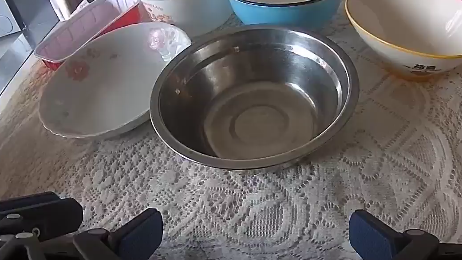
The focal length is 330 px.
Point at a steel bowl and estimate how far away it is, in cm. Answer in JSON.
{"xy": [253, 98], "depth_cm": 33.4}
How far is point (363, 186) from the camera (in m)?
0.253
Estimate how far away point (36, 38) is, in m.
1.466
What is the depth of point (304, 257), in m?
0.225
